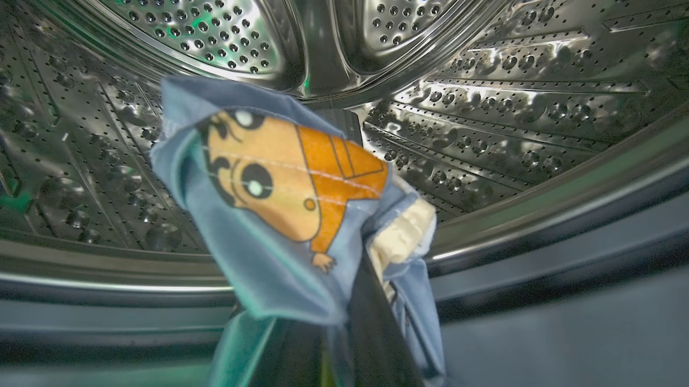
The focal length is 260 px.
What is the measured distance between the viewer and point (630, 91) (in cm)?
21.5

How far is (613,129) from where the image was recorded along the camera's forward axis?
22.4cm
